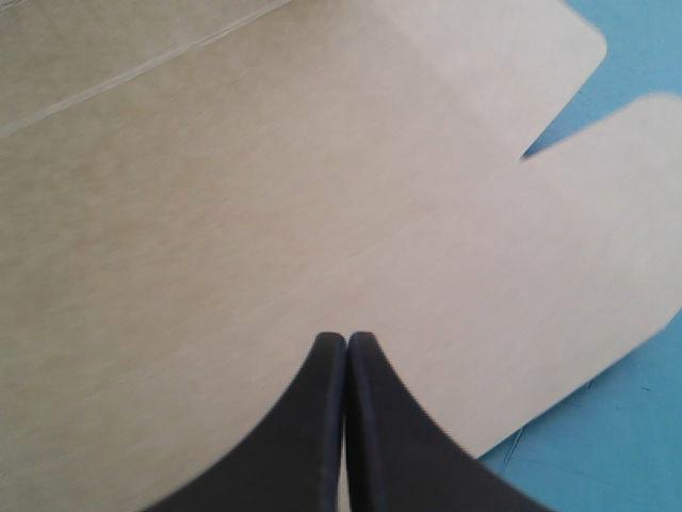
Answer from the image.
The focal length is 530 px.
Quick one: depth of the spot at pixel <644, 289>? I need it in centimeters.
Around 27.6cm.
The spot at pixel <416, 333> vs the spot at pixel <456, 200>: is the first one nearer the camera?
Yes.
Could you check if the spot at pixel <153, 266> is closer to the camera than 20cm?
No.
What's the depth to the spot at pixel <401, 176>? I need it in centimeters.
Around 31.6cm.
